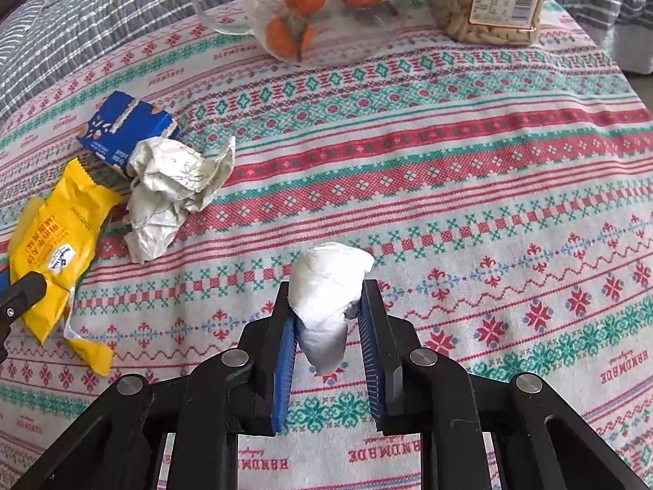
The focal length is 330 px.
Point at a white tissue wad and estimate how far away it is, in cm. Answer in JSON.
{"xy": [328, 294], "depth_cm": 10.0}
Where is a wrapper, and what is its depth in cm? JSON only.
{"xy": [57, 238], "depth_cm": 18.2}
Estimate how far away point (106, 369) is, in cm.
16.9
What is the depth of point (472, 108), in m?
0.219
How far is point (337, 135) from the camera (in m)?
0.222
